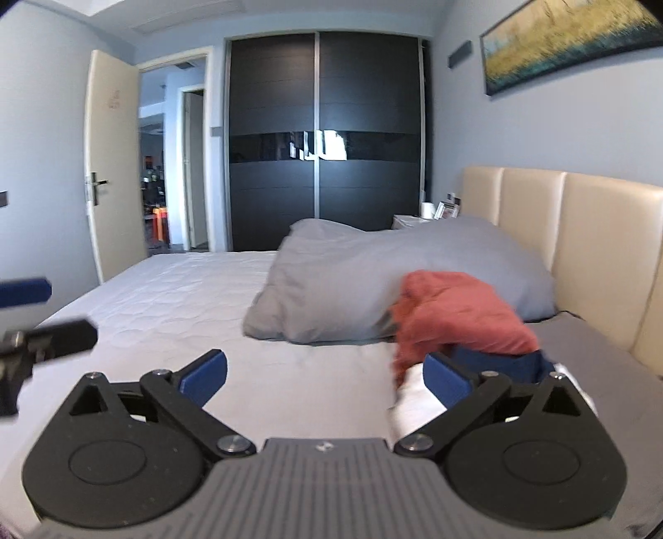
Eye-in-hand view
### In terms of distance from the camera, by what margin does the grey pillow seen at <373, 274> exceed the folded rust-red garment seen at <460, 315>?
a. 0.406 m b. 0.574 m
a.

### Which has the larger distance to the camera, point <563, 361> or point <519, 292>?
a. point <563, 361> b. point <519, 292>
b.

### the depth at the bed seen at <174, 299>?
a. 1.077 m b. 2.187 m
a.

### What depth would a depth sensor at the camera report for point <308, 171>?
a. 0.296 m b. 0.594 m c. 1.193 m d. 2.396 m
d.

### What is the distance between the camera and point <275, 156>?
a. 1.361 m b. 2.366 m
b.

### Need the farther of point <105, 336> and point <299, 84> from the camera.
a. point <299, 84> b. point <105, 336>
a.

